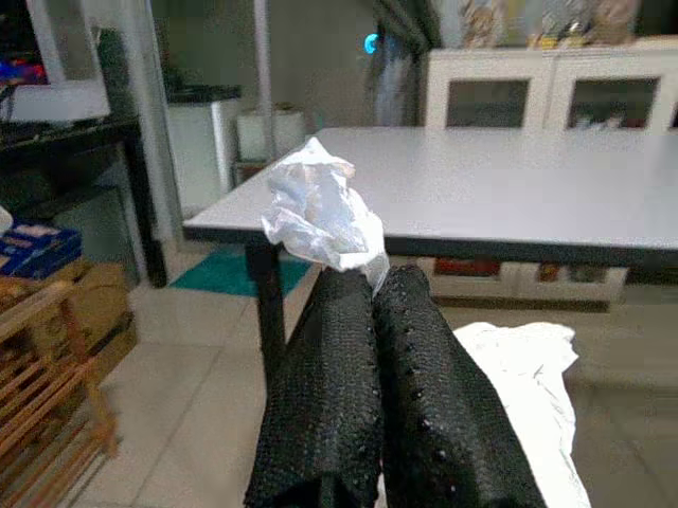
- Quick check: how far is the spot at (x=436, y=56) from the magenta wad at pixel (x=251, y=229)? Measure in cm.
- Not in view.
- Please estimate how far the spot at (x=77, y=447) lies from the spot at (x=42, y=479). Measure in cm.
- 8.3 cm.
